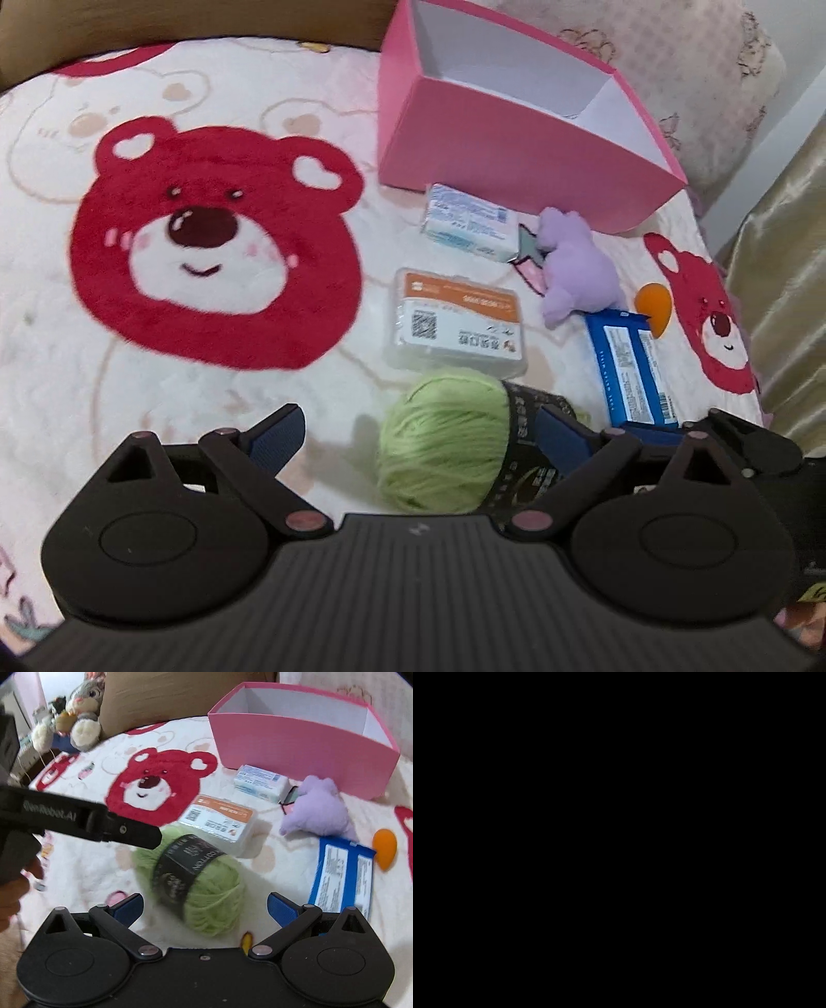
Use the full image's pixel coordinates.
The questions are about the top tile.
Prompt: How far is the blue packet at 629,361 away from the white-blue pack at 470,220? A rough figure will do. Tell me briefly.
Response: ~18 cm

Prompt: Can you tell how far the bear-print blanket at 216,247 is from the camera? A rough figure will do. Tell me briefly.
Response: Around 24 cm.

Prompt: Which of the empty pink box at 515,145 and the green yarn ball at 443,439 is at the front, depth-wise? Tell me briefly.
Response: Going with the green yarn ball.

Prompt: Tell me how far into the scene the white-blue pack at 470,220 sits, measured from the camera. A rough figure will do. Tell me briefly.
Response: About 30 cm.

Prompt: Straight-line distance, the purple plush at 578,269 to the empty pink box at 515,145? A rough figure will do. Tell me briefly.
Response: About 12 cm, straight-line.

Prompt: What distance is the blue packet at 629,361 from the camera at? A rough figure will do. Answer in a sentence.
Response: I'd estimate 30 cm.

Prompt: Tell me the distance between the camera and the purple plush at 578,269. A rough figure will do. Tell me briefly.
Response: Roughly 31 cm.

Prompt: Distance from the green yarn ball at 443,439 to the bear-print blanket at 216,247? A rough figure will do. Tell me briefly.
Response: Approximately 20 cm.

